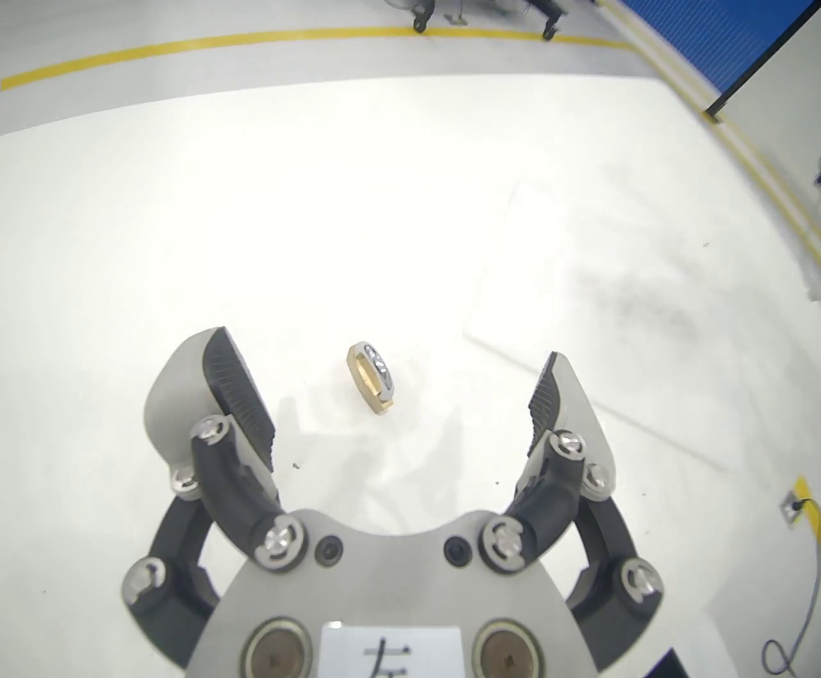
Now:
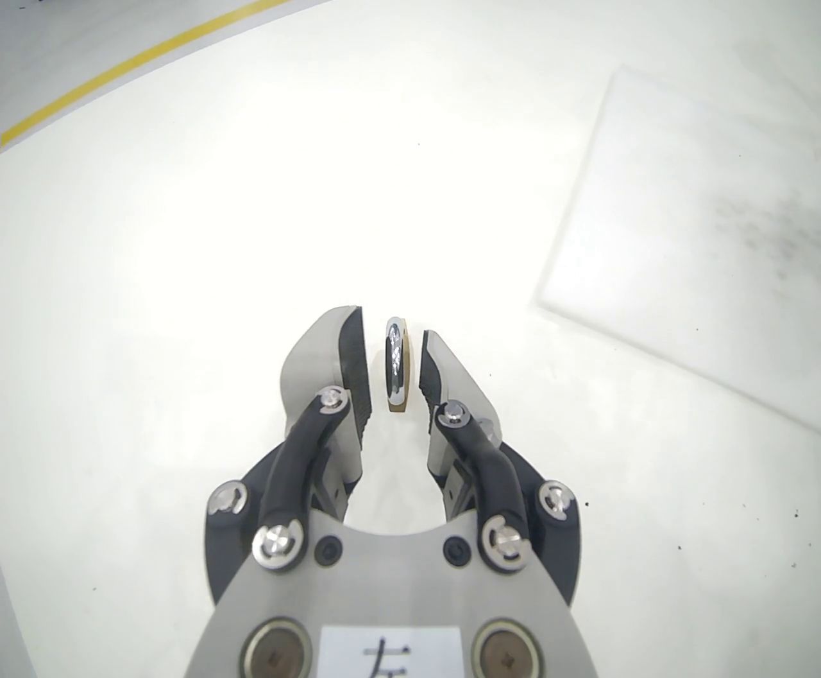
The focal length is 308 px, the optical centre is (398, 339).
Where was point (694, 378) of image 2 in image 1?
hidden
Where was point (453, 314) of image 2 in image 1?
[405, 342]
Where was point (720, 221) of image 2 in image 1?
[585, 287]
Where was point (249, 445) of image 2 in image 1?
hidden
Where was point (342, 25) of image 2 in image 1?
[321, 106]
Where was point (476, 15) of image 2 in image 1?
[425, 120]
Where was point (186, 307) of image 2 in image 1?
[166, 322]
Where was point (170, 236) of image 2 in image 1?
[153, 256]
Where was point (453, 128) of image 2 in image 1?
[407, 203]
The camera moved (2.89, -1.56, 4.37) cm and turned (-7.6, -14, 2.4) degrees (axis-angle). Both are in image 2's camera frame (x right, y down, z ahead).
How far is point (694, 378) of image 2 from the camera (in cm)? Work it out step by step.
Match in image 1: hidden, so can't triangulate
Depth by eye ≈ 16.7 cm
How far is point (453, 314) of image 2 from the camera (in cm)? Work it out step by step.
Match in image 1: (405, 342)
Lens distortion: small
Without the rotation = (405, 342) rotated by (7.6, 14, -2.4) degrees = (482, 298)
Shift in x = 482 - 453 = 29 px
Pixels from centre = 482 - 398 = 84 px
Depth = (focal length × move right - pixels from centre × move ahead) / shift = (308 × 2.89 - 84 × 4.37) / 29 = (890.12 - 367.08) / 29 = 523.04 / 29 = 18.0 cm
